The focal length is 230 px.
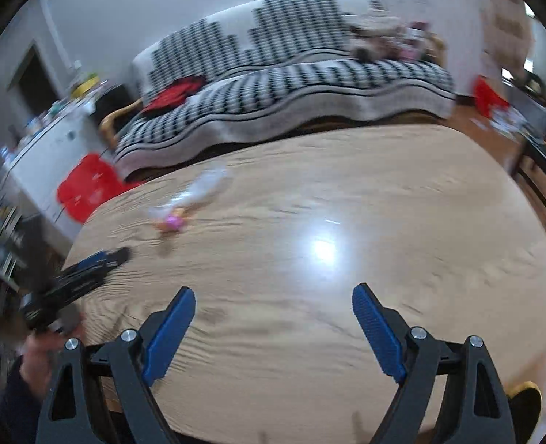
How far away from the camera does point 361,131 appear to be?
16.95 inches

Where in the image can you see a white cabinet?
(47, 150)

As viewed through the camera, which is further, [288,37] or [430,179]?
[288,37]

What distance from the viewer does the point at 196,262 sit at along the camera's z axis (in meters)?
0.323

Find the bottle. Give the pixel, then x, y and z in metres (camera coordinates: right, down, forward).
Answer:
[196, 190], at (-0.159, -0.065, 0.442)

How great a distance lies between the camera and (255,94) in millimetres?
736

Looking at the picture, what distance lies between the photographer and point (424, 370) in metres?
0.048

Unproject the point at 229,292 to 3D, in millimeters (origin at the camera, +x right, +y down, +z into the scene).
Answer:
(-57, 91, 276)

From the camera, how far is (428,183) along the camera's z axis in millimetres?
298

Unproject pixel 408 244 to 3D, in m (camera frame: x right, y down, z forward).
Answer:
(0.173, 0.027, 0.248)

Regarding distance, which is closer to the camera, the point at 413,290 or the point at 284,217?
the point at 413,290

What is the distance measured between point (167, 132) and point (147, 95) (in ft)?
2.084

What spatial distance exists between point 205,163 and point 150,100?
1.075 metres

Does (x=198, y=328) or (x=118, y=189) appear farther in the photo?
(x=118, y=189)

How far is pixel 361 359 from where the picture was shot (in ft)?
0.602

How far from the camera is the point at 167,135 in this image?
0.816 metres

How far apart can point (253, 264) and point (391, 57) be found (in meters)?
1.023

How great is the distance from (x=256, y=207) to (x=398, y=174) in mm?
245

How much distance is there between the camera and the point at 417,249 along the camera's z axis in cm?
23.9
